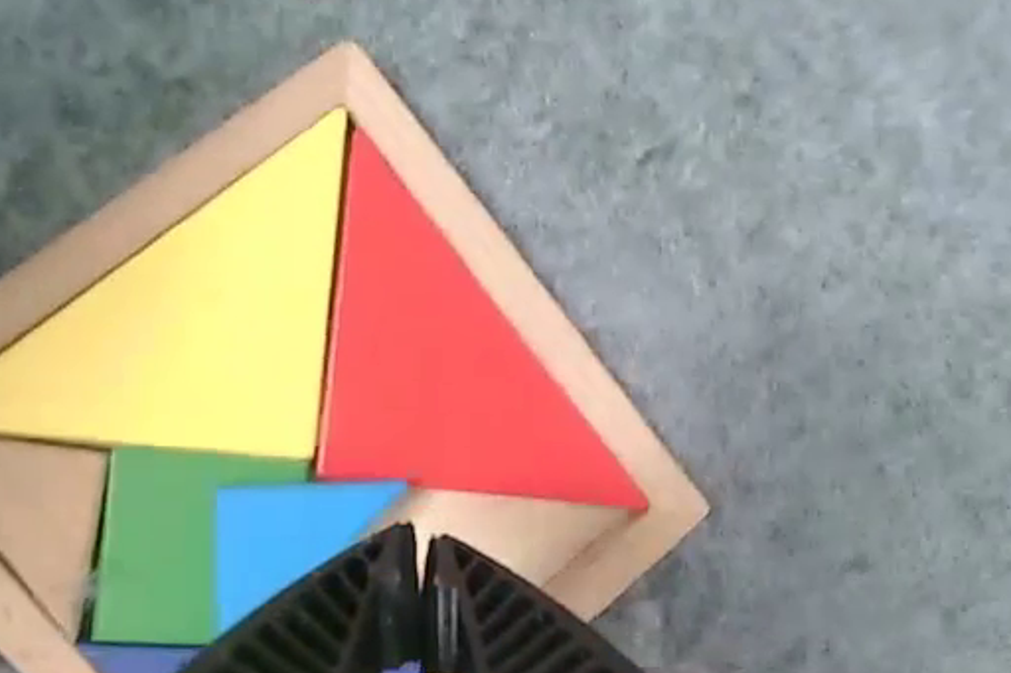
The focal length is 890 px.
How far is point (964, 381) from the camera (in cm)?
21.2
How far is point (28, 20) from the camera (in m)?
0.169
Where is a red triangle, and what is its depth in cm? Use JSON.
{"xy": [441, 399], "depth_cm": 17.7}
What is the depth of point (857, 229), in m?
0.206
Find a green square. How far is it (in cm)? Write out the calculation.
Pixel: (156, 553)
Edge pixels: (191, 643), (209, 452)
Size in pixels = sqrt((209 - 191)^2 + (643 - 452)^2) = 192 px
Physical size: about 3.6 cm
Depth = focal length * physical size / size in pixels = 890 * 3.6 / 192 = 16.7 cm
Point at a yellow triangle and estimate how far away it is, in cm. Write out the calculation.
Pixel: (190, 350)
Edge pixels: (126, 260), (268, 455)
Size in pixels = sqrt((268 - 126)^2 + (455 - 260)^2) = 241 px
Physical size: about 4.4 cm
Depth = focal length * physical size / size in pixels = 890 * 4.4 / 241 = 16.2 cm
